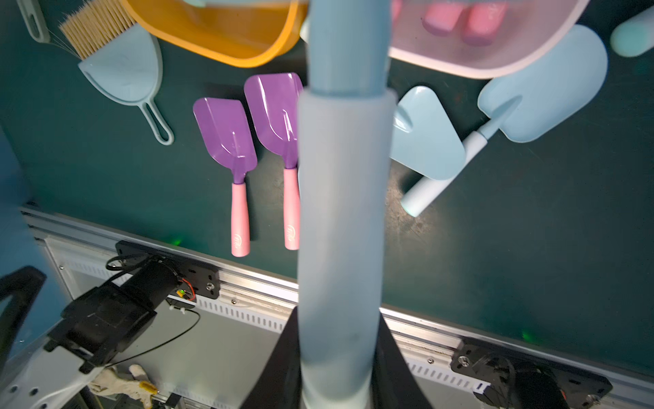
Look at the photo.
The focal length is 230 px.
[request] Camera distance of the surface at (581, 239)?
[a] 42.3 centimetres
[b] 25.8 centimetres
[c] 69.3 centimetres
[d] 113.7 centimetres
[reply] [b] 25.8 centimetres
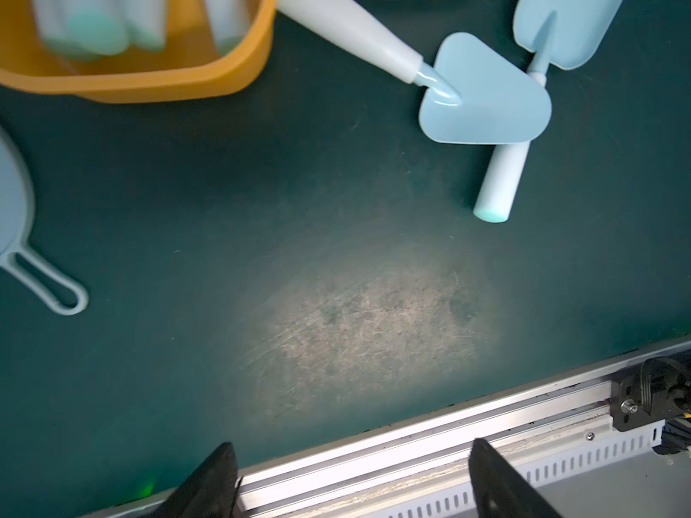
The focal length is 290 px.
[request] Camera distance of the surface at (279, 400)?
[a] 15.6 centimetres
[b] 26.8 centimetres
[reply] [b] 26.8 centimetres
